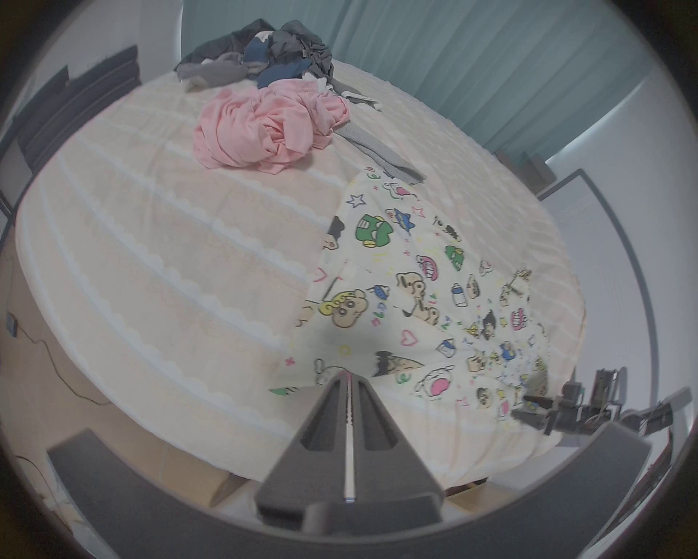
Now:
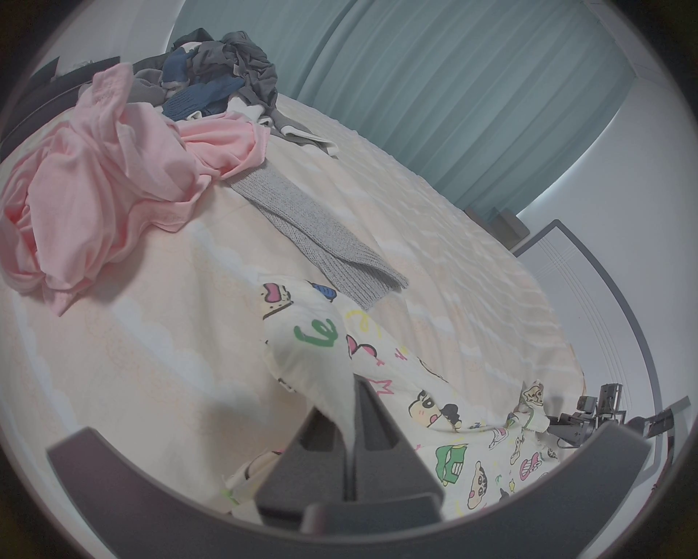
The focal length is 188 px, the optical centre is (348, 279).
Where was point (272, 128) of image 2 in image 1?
[334, 93]
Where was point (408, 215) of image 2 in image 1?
[432, 149]
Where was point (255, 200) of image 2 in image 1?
[349, 138]
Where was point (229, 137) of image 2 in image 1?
[334, 106]
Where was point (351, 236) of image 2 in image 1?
[397, 155]
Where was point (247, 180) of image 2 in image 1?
[343, 128]
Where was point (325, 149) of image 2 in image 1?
[373, 105]
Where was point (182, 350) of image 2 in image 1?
[344, 182]
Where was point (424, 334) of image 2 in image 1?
[435, 202]
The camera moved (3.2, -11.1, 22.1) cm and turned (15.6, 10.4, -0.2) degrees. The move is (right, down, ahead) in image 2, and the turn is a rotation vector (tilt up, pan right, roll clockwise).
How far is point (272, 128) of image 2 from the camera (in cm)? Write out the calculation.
Match in image 1: (334, 93)
Lens distortion: too large to triangulate
Estimated depth: about 29.9 cm
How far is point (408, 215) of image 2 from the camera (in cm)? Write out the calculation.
Match in image 1: (432, 149)
Lens distortion: too large to triangulate
Estimated depth: about 37.7 cm
